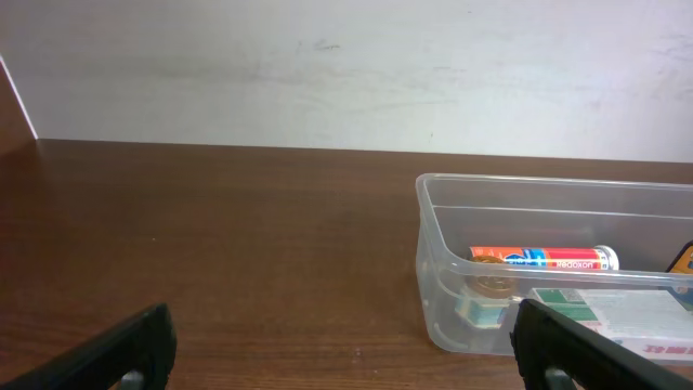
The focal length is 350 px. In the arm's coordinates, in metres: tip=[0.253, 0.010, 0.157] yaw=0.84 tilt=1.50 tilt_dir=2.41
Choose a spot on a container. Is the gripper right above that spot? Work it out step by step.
Container: at (482, 210)
Spot straight below the gripper: below the image
Error right in the image ≈ 0.137 m
Error up in the image ≈ 0.230 m
Image right, in the arm's axes = (cos(yaw), sin(yaw)) = (cos(0.84), sin(0.84)) = (0.667, 0.745)
Image up, in the arm's axes = (-sin(yaw), cos(yaw)) = (-0.745, 0.667)
Move = error right × image right + error up × image up = 0.137 × (0.667, 0.745) + 0.230 × (-0.745, 0.667) = (-0.080, 0.255) m
Goal = tip + move = (0.253, 0.010) + (-0.080, 0.255) = (0.173, 0.265) m
Distance to move = √((-0.080)² + 0.255²) = 0.267 m
Lined up (within 0.02 m)? 0.267 ≥ 0.02, so no
